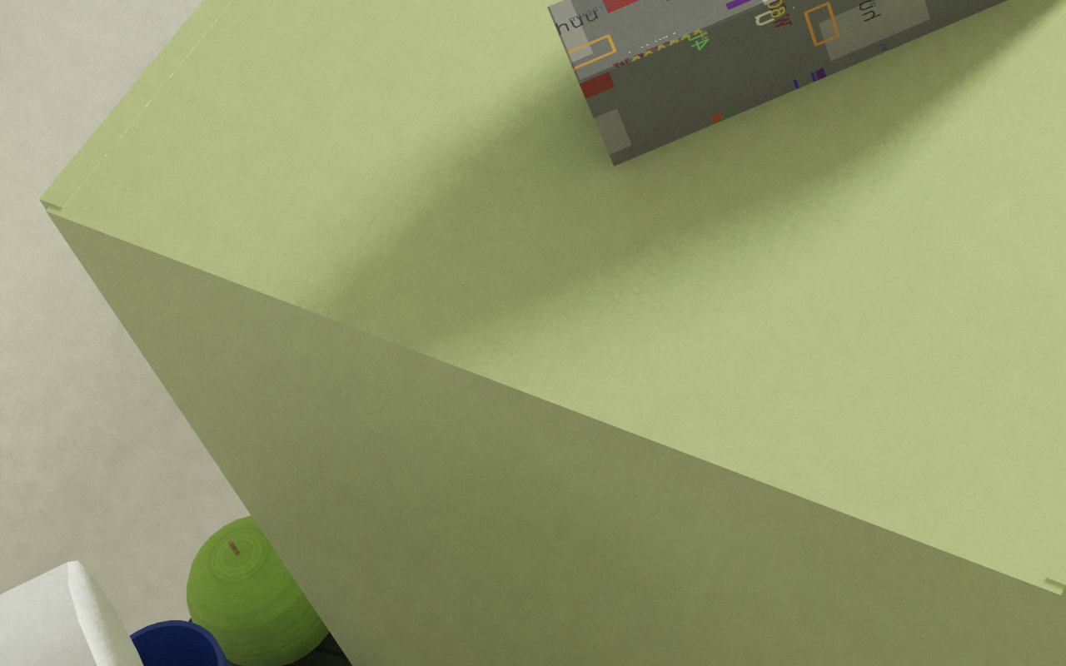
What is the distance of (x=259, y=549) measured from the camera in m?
1.40

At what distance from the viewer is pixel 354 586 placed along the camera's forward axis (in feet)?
4.01

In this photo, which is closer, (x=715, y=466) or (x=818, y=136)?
(x=715, y=466)

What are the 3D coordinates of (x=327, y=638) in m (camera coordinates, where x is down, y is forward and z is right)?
(0.159, 1.446, -0.107)

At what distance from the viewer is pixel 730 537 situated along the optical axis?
939 mm

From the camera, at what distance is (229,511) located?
2.72 metres

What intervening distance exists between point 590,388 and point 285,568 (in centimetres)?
49.6

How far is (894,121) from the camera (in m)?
0.96

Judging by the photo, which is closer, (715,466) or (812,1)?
(715,466)

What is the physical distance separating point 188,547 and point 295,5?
1670 mm

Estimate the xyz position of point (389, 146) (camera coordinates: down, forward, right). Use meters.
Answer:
(-0.069, 1.031, -0.053)

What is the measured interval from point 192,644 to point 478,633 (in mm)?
228

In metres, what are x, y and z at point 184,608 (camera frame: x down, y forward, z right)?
(0.264, 2.667, -0.334)

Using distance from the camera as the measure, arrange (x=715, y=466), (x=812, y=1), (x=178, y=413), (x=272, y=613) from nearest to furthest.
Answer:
(x=715, y=466), (x=812, y=1), (x=272, y=613), (x=178, y=413)

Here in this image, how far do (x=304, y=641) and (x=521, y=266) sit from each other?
48.2 cm

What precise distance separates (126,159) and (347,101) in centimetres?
9.0

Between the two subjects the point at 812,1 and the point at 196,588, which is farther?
the point at 196,588

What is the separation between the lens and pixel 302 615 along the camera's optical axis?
1.40 metres

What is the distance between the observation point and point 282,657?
141.0cm

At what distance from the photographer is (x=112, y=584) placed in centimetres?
271.1

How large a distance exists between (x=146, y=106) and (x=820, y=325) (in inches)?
12.09

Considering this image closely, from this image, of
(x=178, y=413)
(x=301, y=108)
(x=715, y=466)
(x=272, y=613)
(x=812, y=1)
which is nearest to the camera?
(x=715, y=466)

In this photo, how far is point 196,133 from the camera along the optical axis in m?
1.07
